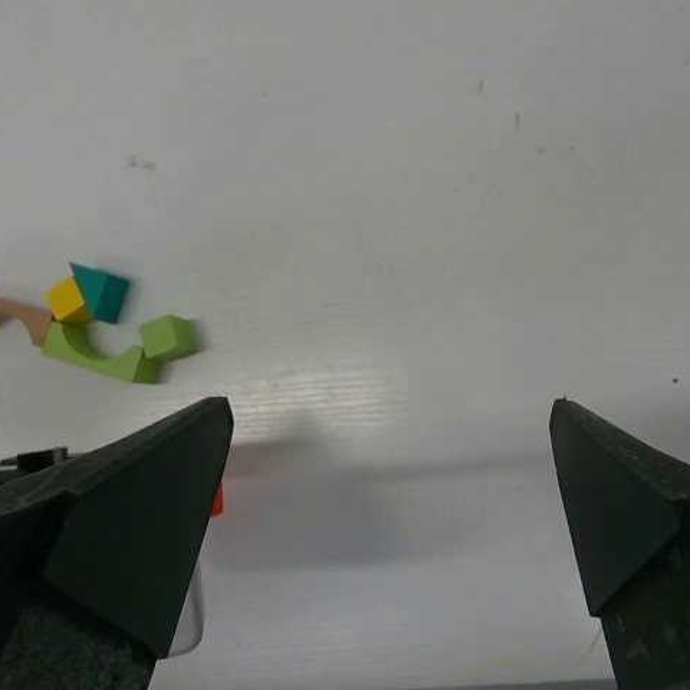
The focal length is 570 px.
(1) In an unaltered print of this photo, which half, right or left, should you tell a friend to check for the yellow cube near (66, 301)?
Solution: Left.
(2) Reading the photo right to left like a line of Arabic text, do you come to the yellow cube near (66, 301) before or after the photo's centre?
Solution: After.
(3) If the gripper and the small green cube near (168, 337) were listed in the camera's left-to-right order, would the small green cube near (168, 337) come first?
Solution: Yes.
